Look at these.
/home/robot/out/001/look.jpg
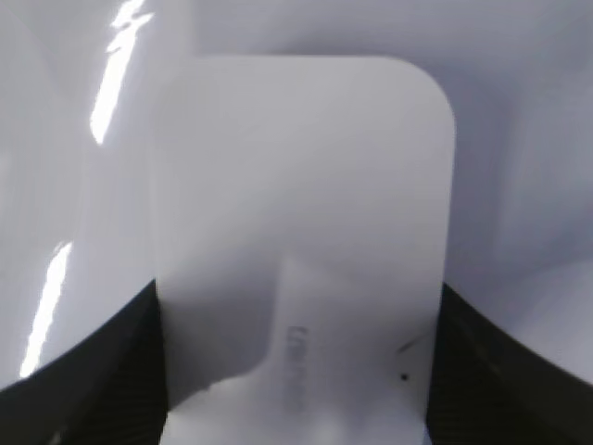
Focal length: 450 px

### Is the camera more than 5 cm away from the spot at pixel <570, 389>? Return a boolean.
True

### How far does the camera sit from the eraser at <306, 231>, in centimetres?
9.6 cm

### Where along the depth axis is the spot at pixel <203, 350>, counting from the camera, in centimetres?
10.6 cm

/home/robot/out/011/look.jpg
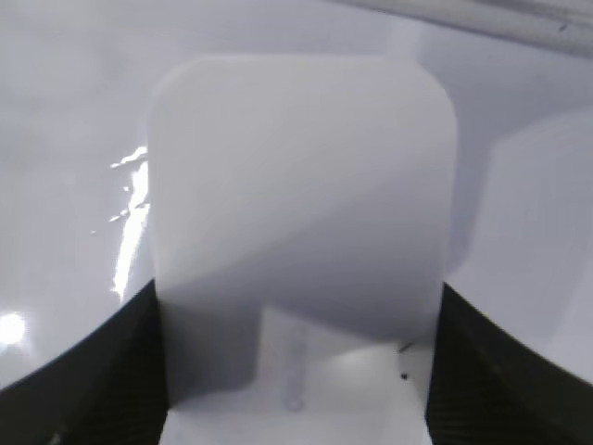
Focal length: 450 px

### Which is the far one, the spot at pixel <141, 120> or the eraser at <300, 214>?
The spot at pixel <141, 120>

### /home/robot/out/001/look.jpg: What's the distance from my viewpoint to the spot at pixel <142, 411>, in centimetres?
8.8 cm

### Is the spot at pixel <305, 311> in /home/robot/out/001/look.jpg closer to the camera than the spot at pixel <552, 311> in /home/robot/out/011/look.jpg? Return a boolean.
True

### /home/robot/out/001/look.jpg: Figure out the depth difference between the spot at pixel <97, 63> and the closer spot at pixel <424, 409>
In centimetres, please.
2.6 cm

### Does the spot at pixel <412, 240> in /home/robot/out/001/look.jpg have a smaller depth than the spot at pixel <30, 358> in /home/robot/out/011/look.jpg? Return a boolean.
True

